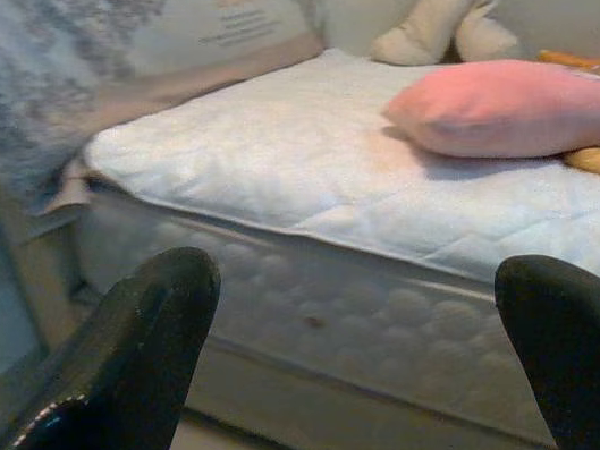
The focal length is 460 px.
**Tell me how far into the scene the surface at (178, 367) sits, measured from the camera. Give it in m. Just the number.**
0.082

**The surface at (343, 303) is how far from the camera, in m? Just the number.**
0.675

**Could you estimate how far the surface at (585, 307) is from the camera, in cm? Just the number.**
7.2

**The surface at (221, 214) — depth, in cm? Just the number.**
73.3

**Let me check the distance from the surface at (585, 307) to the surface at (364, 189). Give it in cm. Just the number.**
62.3

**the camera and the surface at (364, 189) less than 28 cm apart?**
nope

